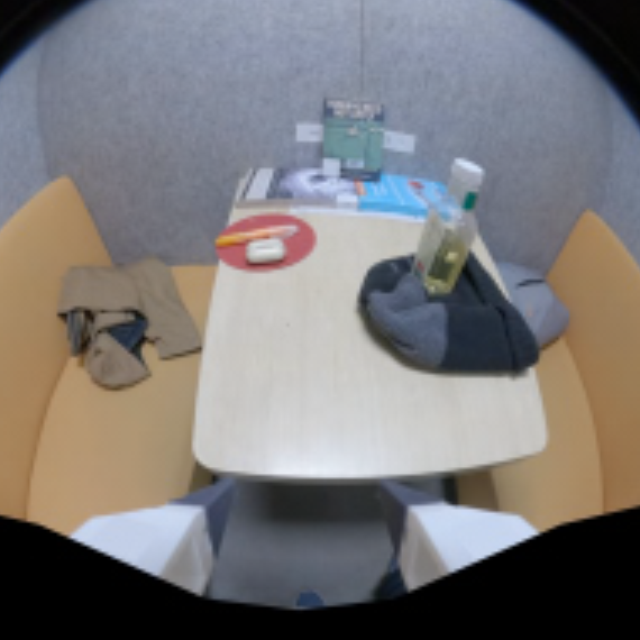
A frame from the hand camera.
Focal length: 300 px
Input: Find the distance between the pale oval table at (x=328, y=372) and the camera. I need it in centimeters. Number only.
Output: 34
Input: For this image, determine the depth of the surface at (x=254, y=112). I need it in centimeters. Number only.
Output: 56
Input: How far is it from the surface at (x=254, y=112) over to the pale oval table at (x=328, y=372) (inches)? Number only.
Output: 25
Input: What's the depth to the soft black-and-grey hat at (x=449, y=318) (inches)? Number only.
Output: 13
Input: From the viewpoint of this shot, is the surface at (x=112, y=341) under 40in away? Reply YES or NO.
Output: YES
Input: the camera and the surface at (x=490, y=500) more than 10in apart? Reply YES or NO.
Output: YES
